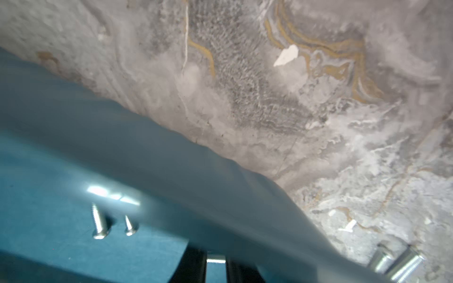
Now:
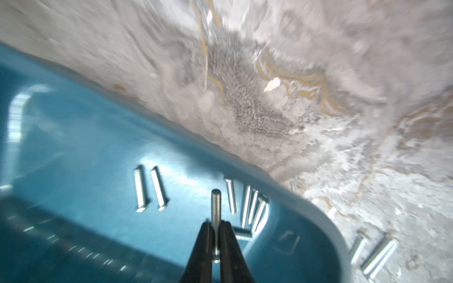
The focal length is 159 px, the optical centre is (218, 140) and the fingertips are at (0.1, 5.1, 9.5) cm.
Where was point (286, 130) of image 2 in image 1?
[302, 123]
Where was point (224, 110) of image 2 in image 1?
[214, 94]
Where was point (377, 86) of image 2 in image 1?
[431, 60]
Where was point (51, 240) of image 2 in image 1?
out of view
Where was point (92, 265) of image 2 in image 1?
out of view
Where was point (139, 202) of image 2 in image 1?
[98, 226]
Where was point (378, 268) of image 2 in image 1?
out of view
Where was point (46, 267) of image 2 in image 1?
out of view
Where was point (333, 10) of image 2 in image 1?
out of view
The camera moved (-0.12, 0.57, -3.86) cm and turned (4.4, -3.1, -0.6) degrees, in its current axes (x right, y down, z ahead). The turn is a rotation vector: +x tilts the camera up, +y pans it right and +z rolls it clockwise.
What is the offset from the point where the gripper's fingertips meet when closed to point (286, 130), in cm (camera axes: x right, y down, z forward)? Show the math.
Match in image 1: (302, 123)
Lens distortion: small
With the camera's turn undone = (302, 123) rotated by (-4.4, 3.1, 0.6) degrees = (313, 136)
Disparity in x = 313 − 286 = 27 px
Pixels from centre = 313 − 218 = 95 px
Depth = (focal length × move right − pixels from centre × move ahead) ÷ disparity = (159 × (-0.12) − 95 × (-3.86)) ÷ 27 = (-19.08 − (-366.7)) ÷ 27 = 347.62 ÷ 27 = 12.9 cm
Right of the camera = (x − centre x) × depth ÷ focal length = (286 − 218) × 12.9 ÷ 159 = 5.5 cm
Down from the camera = (y − centre y) × depth ÷ focal length = (130 − 140) × 12.9 ÷ 159 = -0.8 cm
From the fingertips = (right, down, depth) − fingertips = (5.5, -0.8, 12.9) − (0.1, 5.1, 9.5) = (5.4, -5.9, 3.4) cm
Between the fingers? no
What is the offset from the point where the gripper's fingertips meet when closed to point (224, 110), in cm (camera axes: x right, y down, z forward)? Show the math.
Match in image 1: (214, 94)
Lens distortion: small
With the camera's turn undone = (214, 94) rotated by (-4.4, 3.1, 0.6) degrees = (223, 107)
Disparity in y = 107 − 110 = -3 px, too small to triangulate
Depth by eye ≈ 12.4 cm
Right of the camera ≈ 0.4 cm
Down from the camera ≈ -2.2 cm
From the fingertips = (right, down, depth) − fingertips = (0.4, -2.2, 12.4) − (0.1, 5.1, 9.5) = (0.3, -7.3, 2.9) cm
Between the fingers? no
